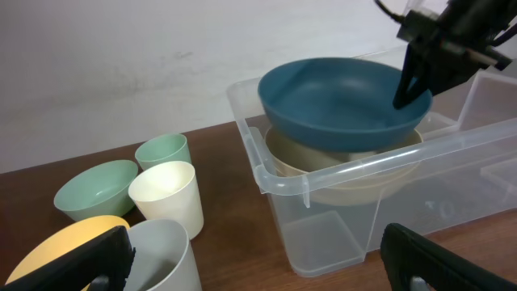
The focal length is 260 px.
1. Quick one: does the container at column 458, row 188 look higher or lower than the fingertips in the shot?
higher
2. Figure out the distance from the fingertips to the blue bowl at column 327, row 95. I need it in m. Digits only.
0.327
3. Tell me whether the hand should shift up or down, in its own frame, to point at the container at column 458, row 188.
down
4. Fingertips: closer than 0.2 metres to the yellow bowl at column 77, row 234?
no
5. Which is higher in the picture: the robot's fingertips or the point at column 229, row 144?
the point at column 229, row 144
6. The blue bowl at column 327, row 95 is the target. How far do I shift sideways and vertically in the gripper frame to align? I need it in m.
right 0.101, then down 0.031
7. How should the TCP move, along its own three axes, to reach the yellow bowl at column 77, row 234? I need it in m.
left 0.219, then down 0.161, then forward 0.164
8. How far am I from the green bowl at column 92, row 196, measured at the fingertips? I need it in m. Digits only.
0.440
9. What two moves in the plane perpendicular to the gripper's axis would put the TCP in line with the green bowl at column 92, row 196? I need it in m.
left 0.278, then down 0.194
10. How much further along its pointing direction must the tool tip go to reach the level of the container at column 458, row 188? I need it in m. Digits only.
0.129
